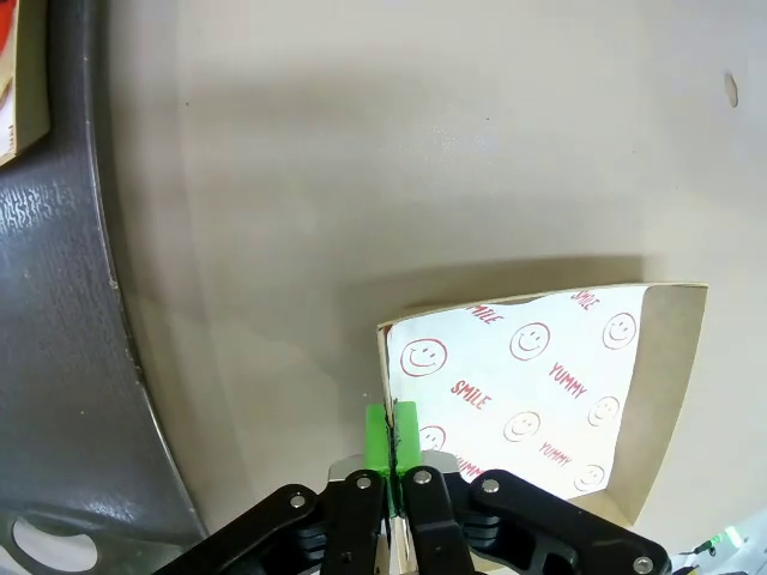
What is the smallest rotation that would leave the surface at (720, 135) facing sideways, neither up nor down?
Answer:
Approx. 90 degrees
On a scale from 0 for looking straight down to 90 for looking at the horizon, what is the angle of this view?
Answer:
Approx. 21 degrees
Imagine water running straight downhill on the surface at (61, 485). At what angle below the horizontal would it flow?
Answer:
Approx. 1 degree
